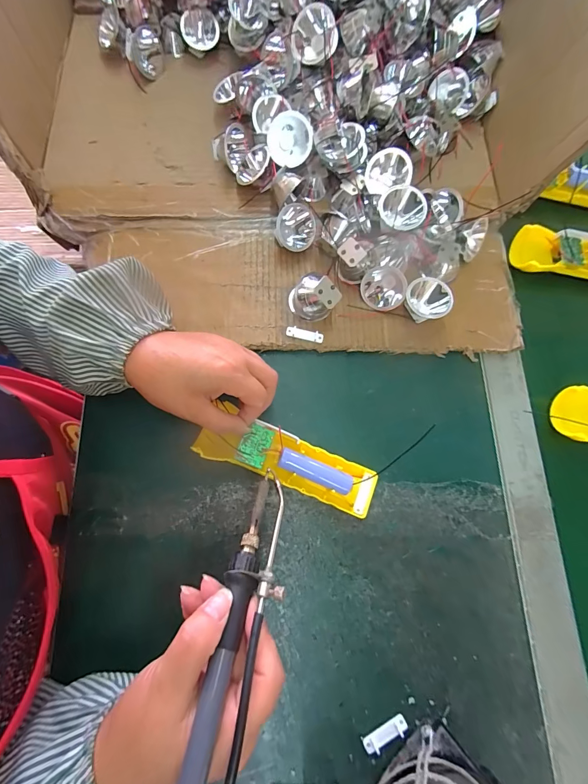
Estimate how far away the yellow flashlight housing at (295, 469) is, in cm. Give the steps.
Edge pixels: (202, 429), (373, 495)
Real size: about 15.9 cm
Apparent size = sqrt((373 - 202)^2 + (495 - 429)^2) = 183 px
Focal length: about 350 px
Depth = focal length * real size / apparent size = 350 * 15.9 / 183 = 30.4 cm
